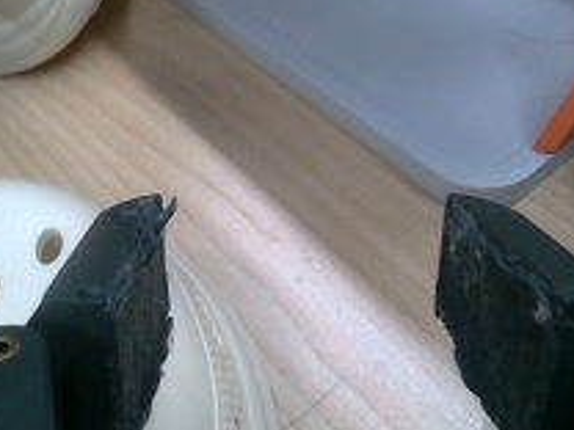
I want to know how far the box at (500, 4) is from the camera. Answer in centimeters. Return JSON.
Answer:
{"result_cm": 25.1}
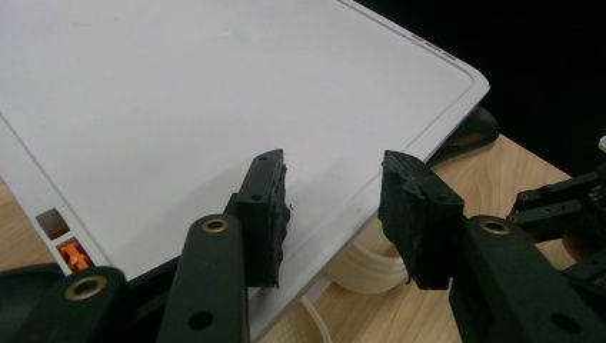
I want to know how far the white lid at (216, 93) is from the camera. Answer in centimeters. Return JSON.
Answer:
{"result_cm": 14.3}
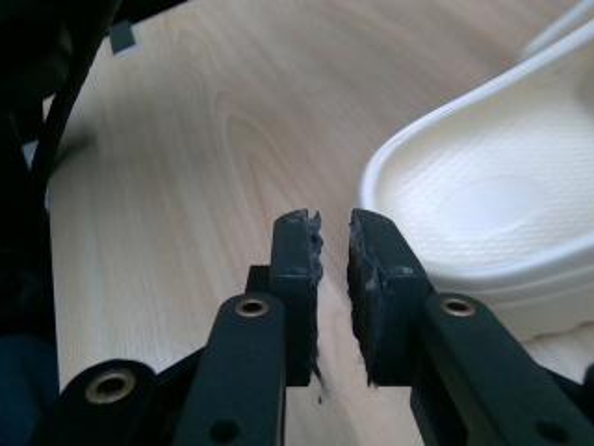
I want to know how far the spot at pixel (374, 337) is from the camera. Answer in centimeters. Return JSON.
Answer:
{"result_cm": 7.8}
